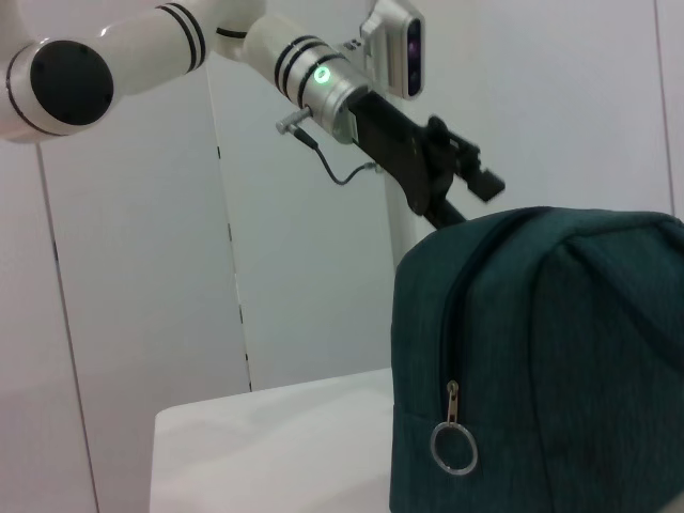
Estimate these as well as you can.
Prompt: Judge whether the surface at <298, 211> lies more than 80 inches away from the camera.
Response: No.

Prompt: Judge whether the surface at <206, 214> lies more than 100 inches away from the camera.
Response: No.

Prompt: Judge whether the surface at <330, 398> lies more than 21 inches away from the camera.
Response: Yes.

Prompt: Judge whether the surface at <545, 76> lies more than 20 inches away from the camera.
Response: Yes.

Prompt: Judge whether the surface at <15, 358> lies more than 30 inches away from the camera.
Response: Yes.

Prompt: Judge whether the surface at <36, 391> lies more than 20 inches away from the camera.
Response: Yes.

